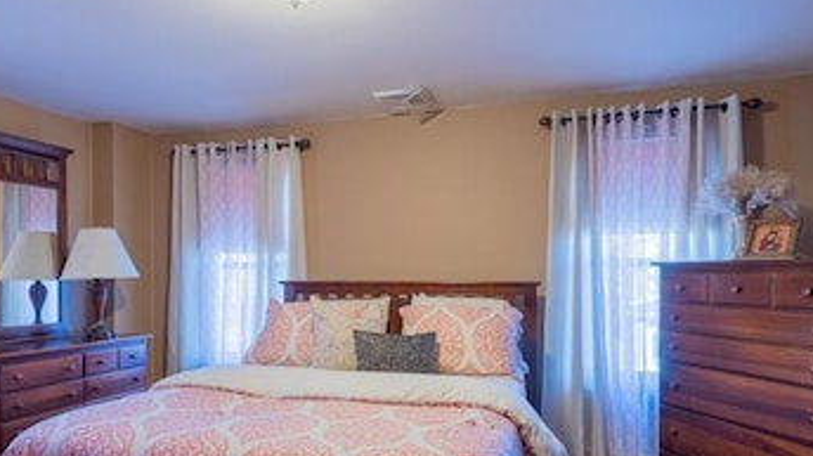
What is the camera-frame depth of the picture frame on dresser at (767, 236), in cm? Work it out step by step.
Edge pixels: (745, 241), (796, 241)
Physical size across the view ≈ 23.6 cm
Size in the image = 796 - 745 = 51 px
Focal length ≈ 610 px
Depth = focal length · physical size / size in the image = 610 · 23.6 / 51 = 282.3 cm
